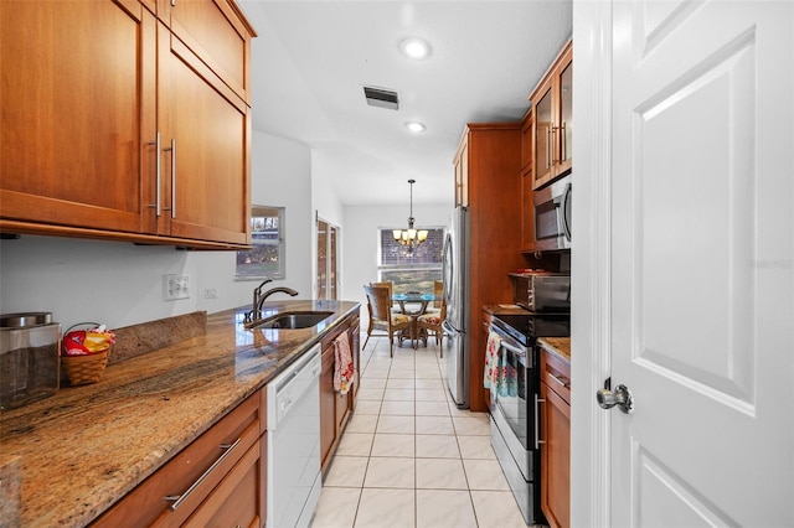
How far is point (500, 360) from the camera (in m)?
1.954
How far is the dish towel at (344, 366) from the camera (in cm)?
207.0
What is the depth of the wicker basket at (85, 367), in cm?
98.3
